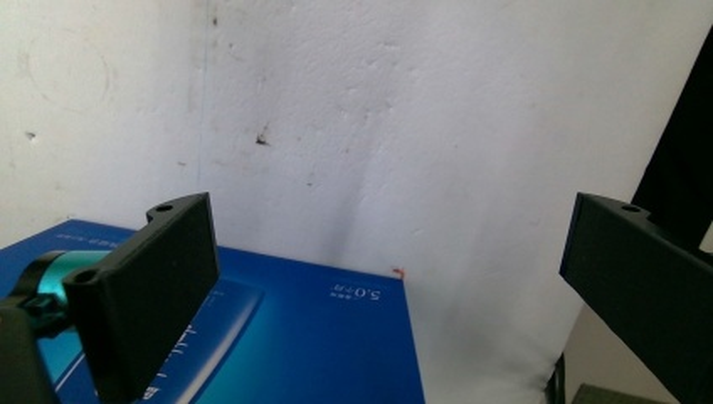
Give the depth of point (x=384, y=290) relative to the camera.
about 248 millimetres
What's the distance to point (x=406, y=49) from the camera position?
about 221 millimetres
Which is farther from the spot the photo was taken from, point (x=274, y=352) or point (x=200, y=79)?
point (x=200, y=79)
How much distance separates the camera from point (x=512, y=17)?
about 215 millimetres
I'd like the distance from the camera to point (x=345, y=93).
about 229 millimetres
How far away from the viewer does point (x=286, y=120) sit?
about 234 millimetres
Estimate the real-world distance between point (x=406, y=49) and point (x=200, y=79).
about 129 millimetres
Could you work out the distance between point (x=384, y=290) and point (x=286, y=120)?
about 130 millimetres
